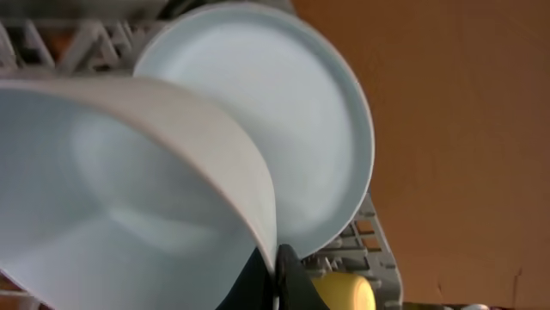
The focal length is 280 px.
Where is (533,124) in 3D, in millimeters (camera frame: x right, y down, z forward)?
(347, -39, 368)

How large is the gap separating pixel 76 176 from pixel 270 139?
0.423 feet

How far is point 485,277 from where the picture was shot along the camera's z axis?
1.589 feet

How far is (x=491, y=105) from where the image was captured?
0.379 m

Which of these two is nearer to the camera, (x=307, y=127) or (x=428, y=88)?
(x=307, y=127)

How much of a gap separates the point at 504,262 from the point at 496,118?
0.255 meters

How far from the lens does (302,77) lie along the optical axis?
0.197 m

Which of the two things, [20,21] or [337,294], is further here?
[337,294]

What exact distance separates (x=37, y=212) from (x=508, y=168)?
52.3 centimetres

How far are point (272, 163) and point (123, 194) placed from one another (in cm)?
11.5

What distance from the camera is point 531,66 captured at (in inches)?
13.71

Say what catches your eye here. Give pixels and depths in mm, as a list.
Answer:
- pale blue bowl [129, 198]: 140 mm
- yellow cup [345, 292]: 286 mm
- pale blue plate [284, 120]: 211 mm
- grey rack [361, 241]: 438 mm

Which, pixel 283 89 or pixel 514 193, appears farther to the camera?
pixel 514 193

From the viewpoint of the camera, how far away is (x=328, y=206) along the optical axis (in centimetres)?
21.5

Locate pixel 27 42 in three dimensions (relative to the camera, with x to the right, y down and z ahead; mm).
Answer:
(-187, -85, 211)

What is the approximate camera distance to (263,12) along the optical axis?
179 mm

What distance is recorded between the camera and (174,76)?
0.209 m

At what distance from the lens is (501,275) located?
0.473m
